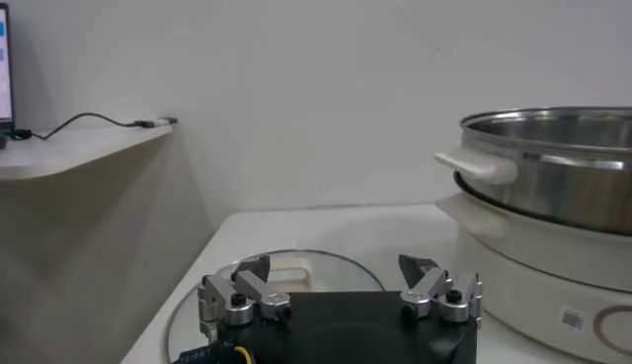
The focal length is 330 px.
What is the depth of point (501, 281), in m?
0.356
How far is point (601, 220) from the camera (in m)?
0.268
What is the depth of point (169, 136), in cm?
70.3
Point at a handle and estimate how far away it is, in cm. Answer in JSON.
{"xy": [488, 168], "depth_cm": 31.1}
